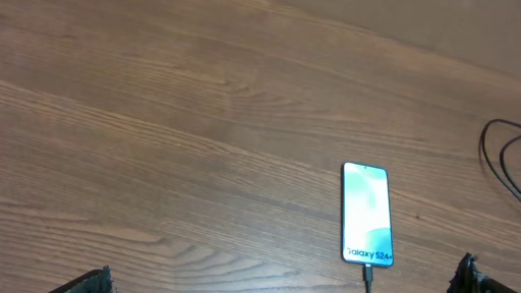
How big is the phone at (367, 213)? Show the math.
True span: about 15.3 cm
Edge pixels: (367, 166), (367, 264)
Apparent span = 264 - 166 = 98 px
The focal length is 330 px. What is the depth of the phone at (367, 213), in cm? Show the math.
Distance = focal length * true span / apparent span = 330 * 15.3 / 98 = 51.5 cm
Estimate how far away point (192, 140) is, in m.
0.495
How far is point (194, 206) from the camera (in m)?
0.449
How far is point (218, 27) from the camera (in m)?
0.615
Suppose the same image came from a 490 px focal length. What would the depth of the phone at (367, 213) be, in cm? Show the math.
Distance = focal length * true span / apparent span = 490 * 15.3 / 98 = 76.5 cm
